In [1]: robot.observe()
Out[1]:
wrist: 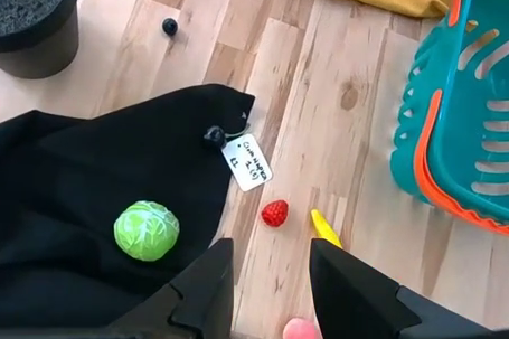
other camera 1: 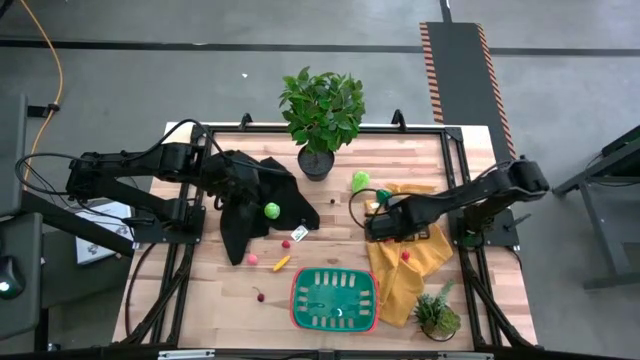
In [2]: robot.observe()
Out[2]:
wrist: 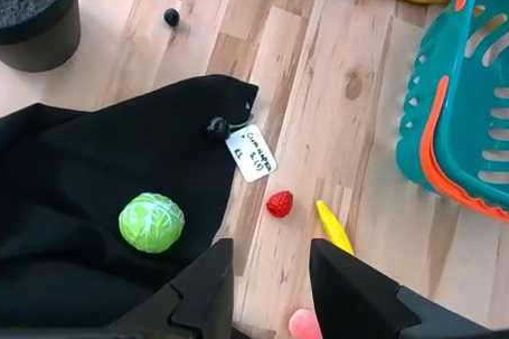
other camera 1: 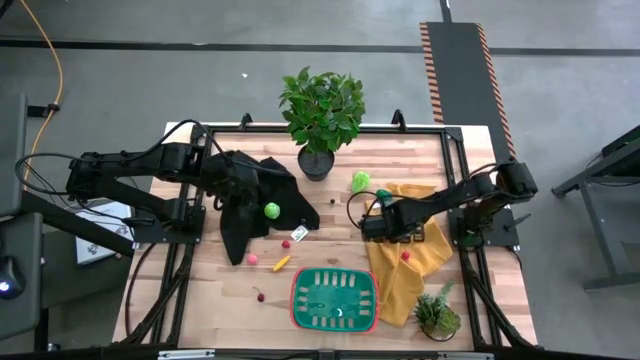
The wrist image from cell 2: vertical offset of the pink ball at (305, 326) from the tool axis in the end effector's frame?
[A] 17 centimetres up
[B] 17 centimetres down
[B] 17 centimetres down
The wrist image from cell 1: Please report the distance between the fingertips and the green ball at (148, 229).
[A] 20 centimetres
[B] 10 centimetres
[A] 20 centimetres
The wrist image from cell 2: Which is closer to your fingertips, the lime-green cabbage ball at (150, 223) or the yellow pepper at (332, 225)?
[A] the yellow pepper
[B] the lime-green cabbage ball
[B] the lime-green cabbage ball
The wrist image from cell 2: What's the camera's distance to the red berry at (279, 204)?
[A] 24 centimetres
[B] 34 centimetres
[B] 34 centimetres
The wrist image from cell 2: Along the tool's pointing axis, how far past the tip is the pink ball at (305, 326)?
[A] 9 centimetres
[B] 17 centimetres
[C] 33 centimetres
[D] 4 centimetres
[B] 17 centimetres
